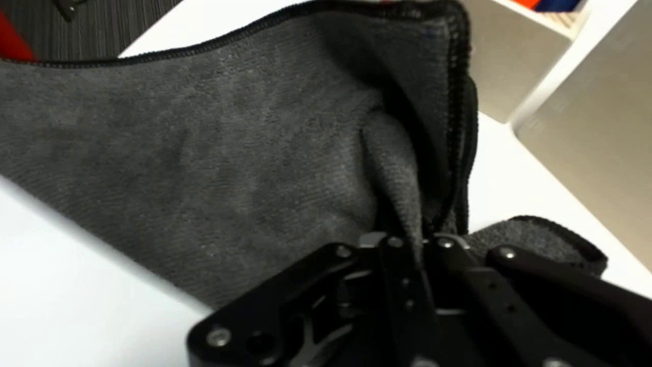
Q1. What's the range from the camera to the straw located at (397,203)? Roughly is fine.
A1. No straw in view

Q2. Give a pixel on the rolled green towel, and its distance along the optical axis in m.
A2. Rolled green towel not visible

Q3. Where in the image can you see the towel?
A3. (228,152)

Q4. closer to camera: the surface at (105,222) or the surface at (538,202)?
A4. The surface at (105,222)

